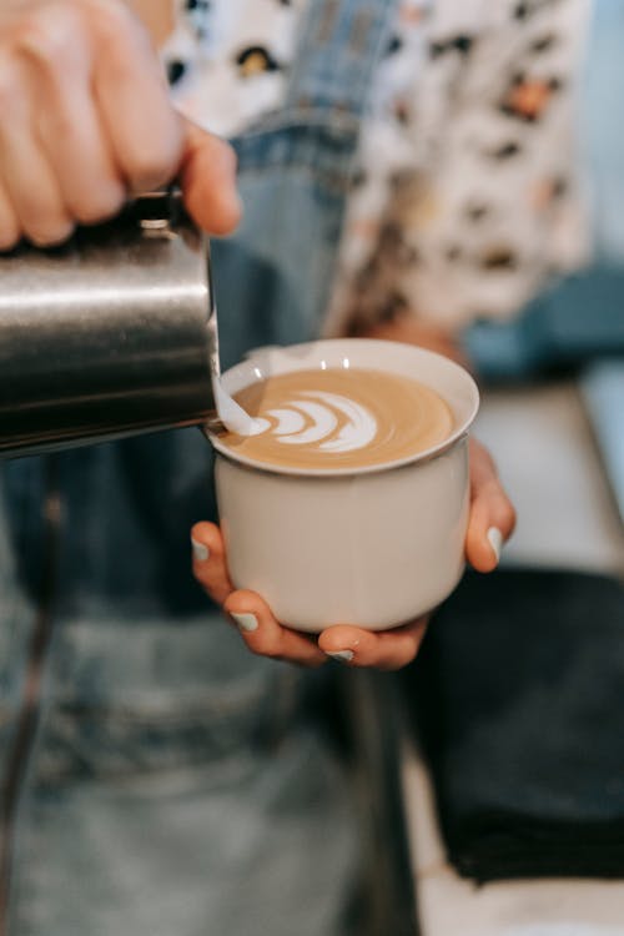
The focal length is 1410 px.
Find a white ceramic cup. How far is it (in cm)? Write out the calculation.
Position in the image: (351, 511)
Opposite edges: (303, 628), (411, 346)
Size in the image = √((411 - 303)² + (628 - 346)²) = 302 px
Real size ≈ 10.3 cm
Depth = focal length × real size / size in the image = 1410 × 10.3 / 302 = 48.1 cm
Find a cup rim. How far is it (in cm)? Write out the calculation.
Position in the image: (350, 468)
Opposite edges: (205, 428), (477, 401)
Size in the image = √((477 - 205)² + (428 - 401)²) = 273 px
Real size ≈ 9.2 cm
Depth = focal length × real size / size in the image = 1410 × 9.2 / 273 = 47.5 cm
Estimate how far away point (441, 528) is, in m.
0.490
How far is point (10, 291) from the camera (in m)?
0.464
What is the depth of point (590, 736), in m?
0.593
